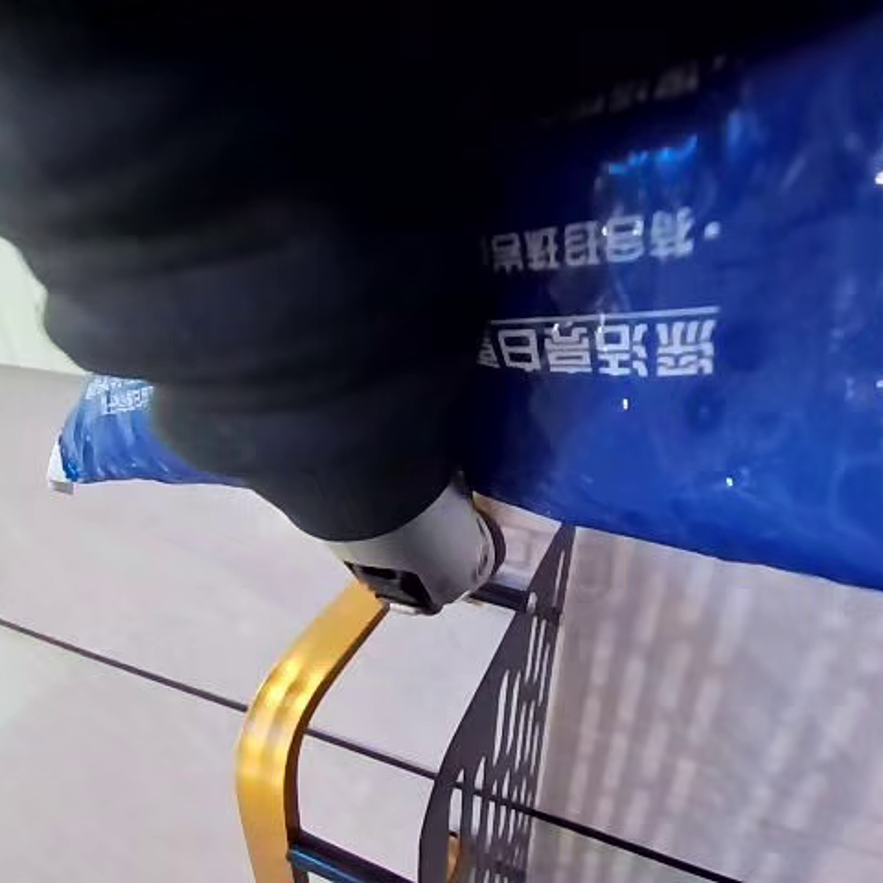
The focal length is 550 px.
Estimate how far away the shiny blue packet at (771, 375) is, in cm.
5.3
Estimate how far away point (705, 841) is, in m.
0.267
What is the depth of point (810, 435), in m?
0.056
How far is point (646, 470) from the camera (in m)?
0.069
